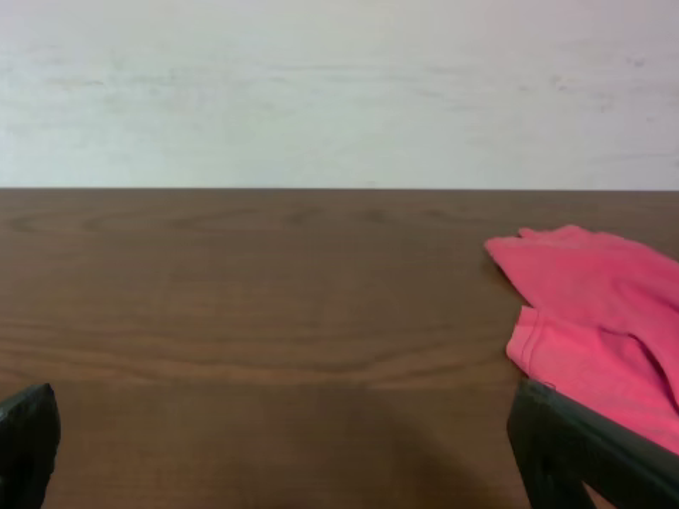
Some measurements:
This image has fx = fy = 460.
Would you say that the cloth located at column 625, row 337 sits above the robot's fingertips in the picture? Yes.
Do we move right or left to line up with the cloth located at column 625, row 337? Right, no doubt.
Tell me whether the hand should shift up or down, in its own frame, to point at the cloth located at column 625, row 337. It's down in the gripper's frame.
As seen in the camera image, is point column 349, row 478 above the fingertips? No.
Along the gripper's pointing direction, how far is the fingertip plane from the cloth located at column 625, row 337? 21.0 cm ahead.
